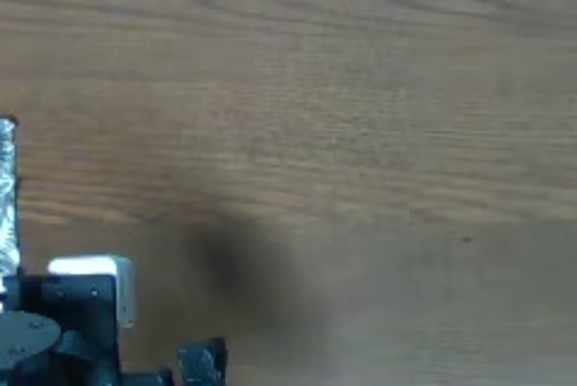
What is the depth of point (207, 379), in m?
0.654
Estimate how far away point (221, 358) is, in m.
0.715
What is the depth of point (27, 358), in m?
0.517
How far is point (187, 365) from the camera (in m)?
0.653
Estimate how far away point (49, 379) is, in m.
0.531
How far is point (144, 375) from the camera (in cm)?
63.0
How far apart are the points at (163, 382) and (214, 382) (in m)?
0.036
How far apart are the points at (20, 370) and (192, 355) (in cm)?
14.5
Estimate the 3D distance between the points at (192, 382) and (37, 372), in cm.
14.2
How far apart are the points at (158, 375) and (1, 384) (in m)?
0.137
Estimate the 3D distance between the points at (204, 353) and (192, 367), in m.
0.013
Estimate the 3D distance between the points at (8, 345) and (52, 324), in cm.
2.7
